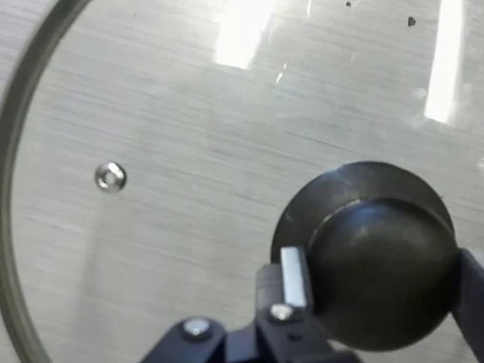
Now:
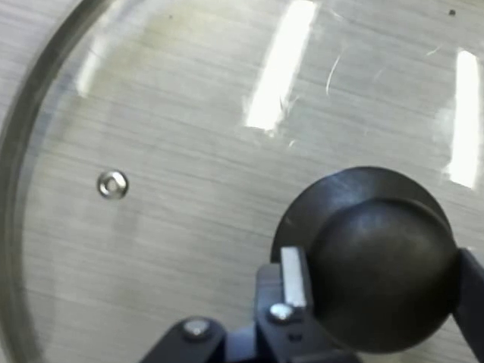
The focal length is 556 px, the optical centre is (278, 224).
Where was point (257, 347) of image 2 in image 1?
on the gripper
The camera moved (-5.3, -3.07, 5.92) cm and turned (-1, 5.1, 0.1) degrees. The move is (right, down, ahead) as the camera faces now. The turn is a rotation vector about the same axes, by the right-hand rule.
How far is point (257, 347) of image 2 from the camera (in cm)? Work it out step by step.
Match in image 1: it moves with the camera, so can't triangulate
Depth by eye ≈ 12.3 cm
